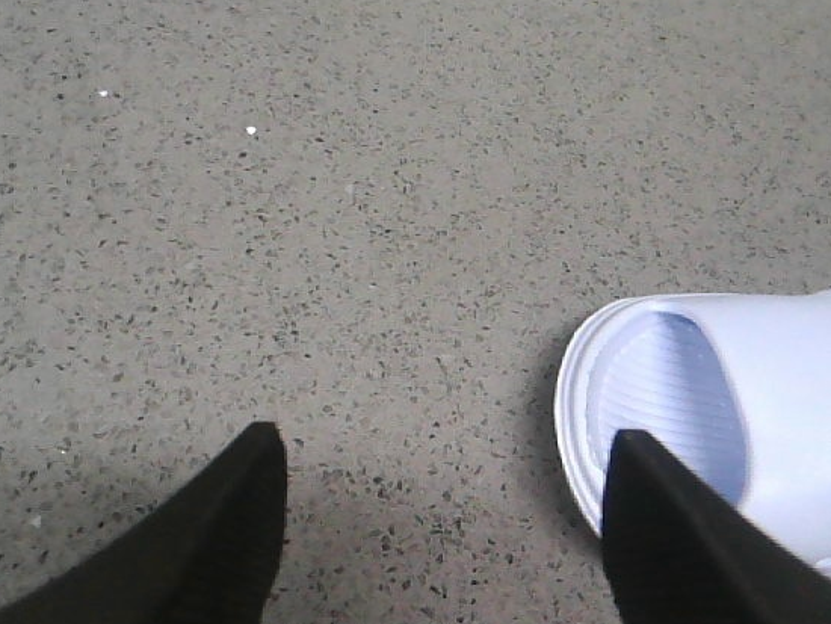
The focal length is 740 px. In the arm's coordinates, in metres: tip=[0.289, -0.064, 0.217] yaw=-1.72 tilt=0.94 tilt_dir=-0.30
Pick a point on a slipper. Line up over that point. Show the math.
Slipper: pixel (792, 401)
Going straight down, the gripper lands at: (357, 589)
Error right in the picture: about 0.114 m
Error up in the picture: about 0.048 m
Picture right, in the arm's axes = (cos(yaw), sin(yaw)) = (cos(-1.72), sin(-1.72)) = (-0.149, -0.989)
Picture up, in the arm's axes = (-sin(yaw), cos(yaw)) = (0.989, -0.149)
Move = error right * picture right + error up * picture up = 0.114 * (-0.149, -0.989) + 0.048 * (0.989, -0.149) = (0.030, -0.120) m
Target = tip + move = (0.289, -0.064) + (0.030, -0.120) = (0.319, -0.184) m
Length of the move = sqrt(0.030^2 + (-0.120)^2) = 0.124 m
Lined up before moving (within 0.02 m)? 0.124 >= 0.02, so no
